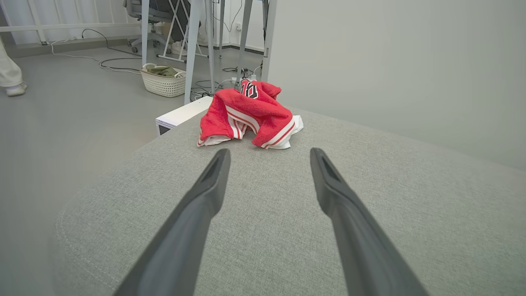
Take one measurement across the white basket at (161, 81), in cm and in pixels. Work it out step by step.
Actual span ≈ 21.5 cm
Endpoints: (159, 95), (165, 65)
Span in pixels = √((165 − 159)² + (95 − 65)²) = 31 px
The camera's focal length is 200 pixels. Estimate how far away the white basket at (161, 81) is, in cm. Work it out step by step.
Distance from the camera = focal length × actual span ÷ span in pixels = 200 × 21.5 ÷ 31 = 138.7 cm
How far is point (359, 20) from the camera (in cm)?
58.6
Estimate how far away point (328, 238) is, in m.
0.228
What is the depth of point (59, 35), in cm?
194.7
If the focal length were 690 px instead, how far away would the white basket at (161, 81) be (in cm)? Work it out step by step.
Distance from the camera = focal length × actual span ÷ span in pixels = 690 × 21.5 ÷ 31 = 478.5 cm
